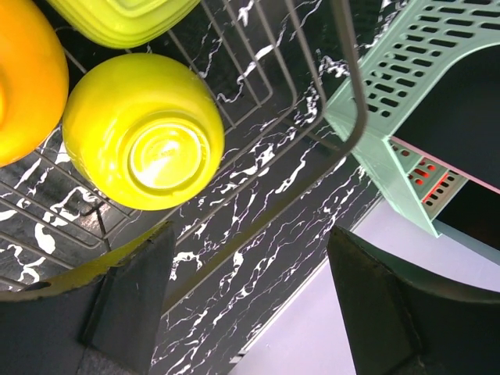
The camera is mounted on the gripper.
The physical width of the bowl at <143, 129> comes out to 9.8 centimetres.
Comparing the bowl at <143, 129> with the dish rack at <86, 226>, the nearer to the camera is the bowl.
